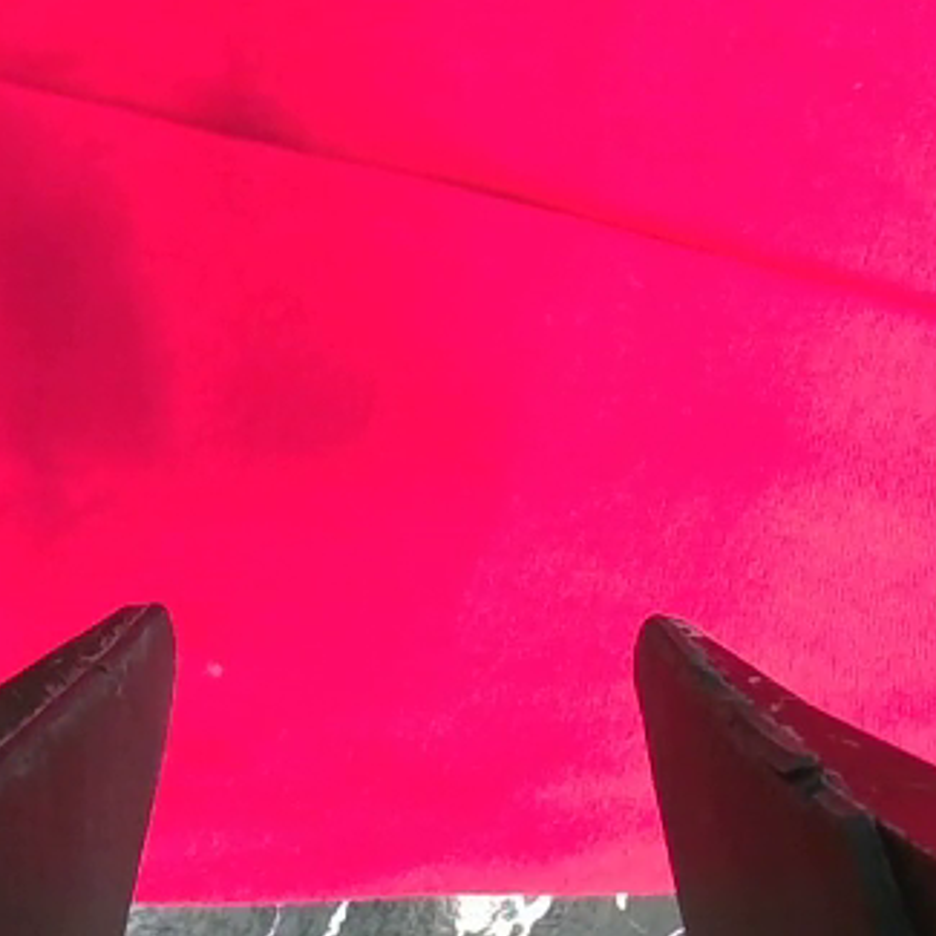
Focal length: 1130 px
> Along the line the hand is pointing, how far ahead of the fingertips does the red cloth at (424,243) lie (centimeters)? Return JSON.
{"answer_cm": 6.2}
